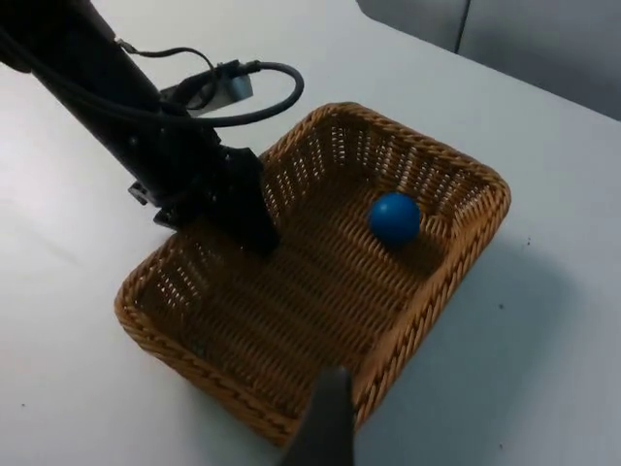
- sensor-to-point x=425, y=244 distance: 53.3 centimetres
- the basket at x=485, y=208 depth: 49.9 centimetres
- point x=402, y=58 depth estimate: 71.7 centimetres
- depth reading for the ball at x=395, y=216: 50.4 centimetres
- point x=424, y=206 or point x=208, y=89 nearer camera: Point x=208, y=89
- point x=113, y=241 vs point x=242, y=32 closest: Point x=113, y=241
